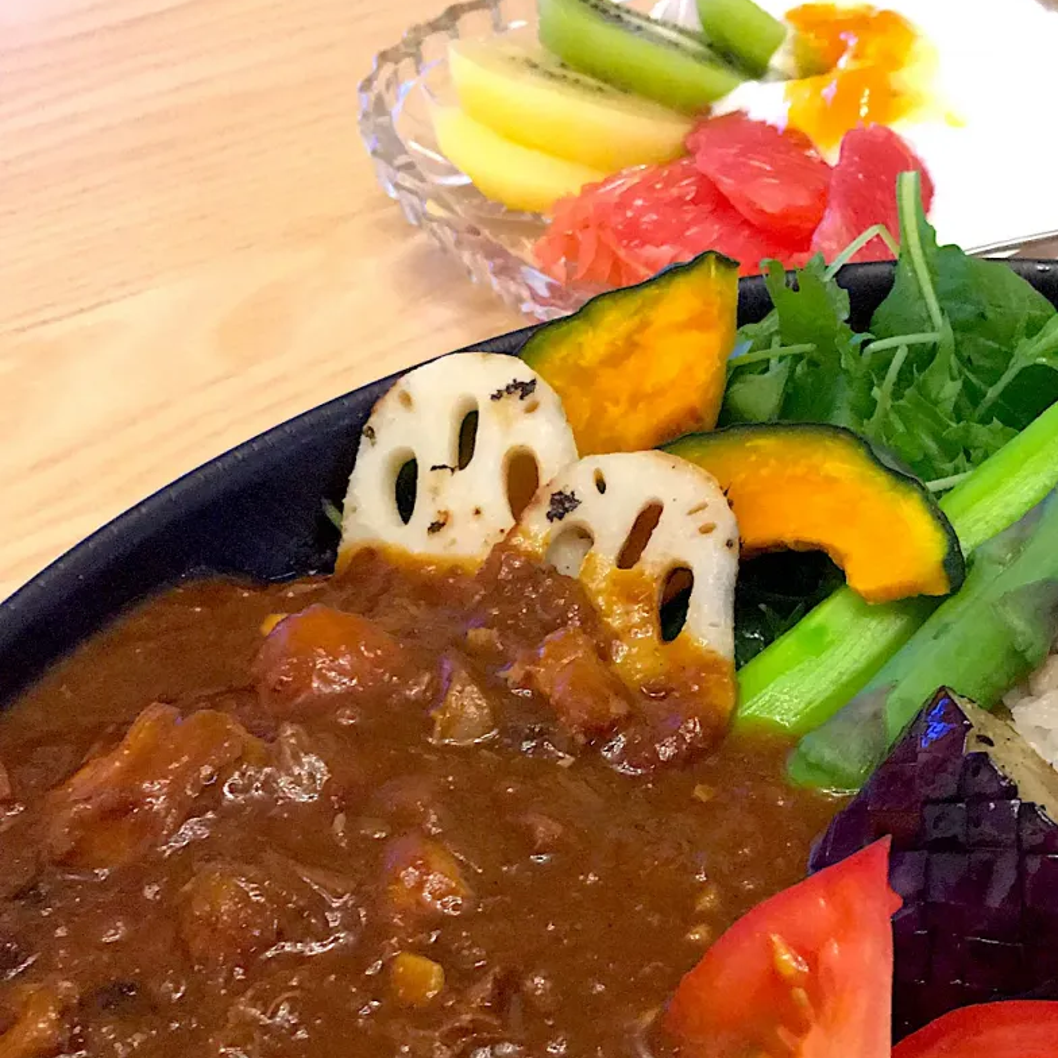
Tell me which of the tomato wedge at column 806, row 1038 and the roasted kabocha pumpkin slice at column 833, row 505 sits nearer to the lens. Format: JSON -> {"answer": "tomato wedge"}
What's the depth of the grilled eggplant slice at column 997, row 869 in this frame in centimeters? Format: JSON -> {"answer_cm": 32.5}
Can you tell how far point column 119, row 975 is from the camera in centimeters? Format: JSON -> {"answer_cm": 33.3}
Can you tell me which is farther away, point column 888, row 375 or point column 54, row 848? Format: JSON -> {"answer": "point column 888, row 375"}
The green asparagus spear at column 885, row 628 is how far from the camera in centimeters? Format: JSON -> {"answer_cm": 38.6}
Please tell me the depth of point column 329, row 807 as seen from the camera. Give it in centimeters. Format: JSON -> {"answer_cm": 35.3}
